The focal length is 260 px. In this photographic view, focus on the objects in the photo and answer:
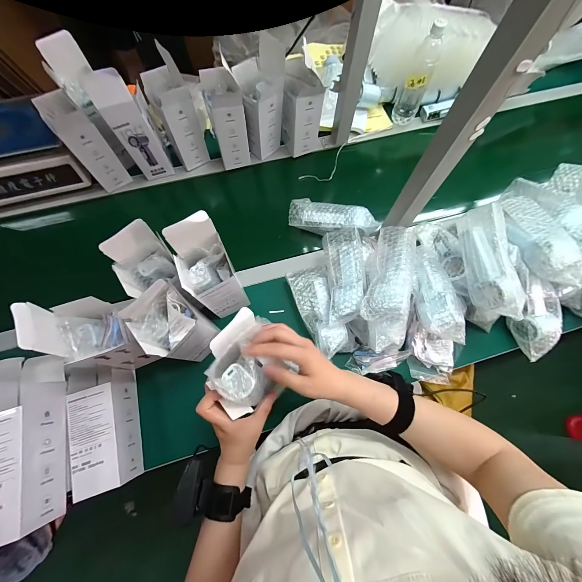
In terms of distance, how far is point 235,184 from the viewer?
77.1cm

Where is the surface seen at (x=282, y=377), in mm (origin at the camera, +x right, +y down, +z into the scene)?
(-10, 104, 312)

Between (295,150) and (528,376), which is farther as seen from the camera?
(528,376)

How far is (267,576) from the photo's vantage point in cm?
19.7

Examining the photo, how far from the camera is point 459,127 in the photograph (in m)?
0.34

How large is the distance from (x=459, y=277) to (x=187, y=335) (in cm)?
51.0

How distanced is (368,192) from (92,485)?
43.40 inches

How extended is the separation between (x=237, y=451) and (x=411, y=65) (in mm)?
948

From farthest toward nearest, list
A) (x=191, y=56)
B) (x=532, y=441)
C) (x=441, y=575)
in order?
(x=191, y=56) > (x=532, y=441) > (x=441, y=575)

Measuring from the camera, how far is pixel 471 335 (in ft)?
1.85

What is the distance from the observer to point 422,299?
0.49 metres

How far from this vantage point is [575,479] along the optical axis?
1055 millimetres

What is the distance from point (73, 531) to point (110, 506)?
0.14 m

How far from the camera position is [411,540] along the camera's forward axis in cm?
18.4

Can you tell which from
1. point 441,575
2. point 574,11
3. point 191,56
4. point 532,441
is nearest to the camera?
point 441,575

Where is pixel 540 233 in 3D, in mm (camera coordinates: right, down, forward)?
(467, -108, 485)

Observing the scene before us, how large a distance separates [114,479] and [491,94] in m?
0.73

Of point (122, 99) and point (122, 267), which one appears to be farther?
point (122, 99)

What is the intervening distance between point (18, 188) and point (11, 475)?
0.61m

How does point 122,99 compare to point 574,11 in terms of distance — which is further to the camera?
point 122,99

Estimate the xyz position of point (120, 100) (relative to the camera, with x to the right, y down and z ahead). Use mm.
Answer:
(-333, -372, 508)

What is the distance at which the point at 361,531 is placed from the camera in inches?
7.95

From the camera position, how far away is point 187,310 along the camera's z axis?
1.291 ft
